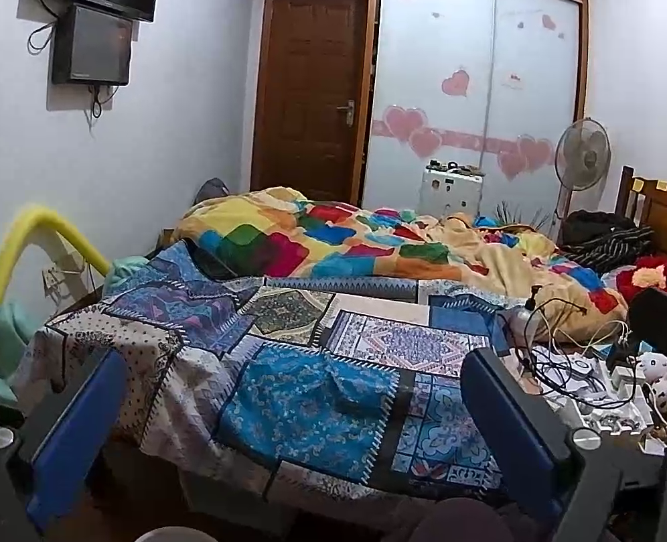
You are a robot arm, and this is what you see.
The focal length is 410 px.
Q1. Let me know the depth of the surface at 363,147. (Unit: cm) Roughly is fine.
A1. Close to 251 centimetres.

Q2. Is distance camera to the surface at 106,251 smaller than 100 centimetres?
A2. no

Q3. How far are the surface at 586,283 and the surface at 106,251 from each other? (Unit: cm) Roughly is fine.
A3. My estimate is 183 centimetres.

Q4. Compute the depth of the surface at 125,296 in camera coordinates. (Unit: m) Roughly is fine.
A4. It's about 0.71 metres away.

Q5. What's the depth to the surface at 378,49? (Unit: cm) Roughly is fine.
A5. Close to 229 centimetres.

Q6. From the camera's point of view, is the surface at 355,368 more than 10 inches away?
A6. yes

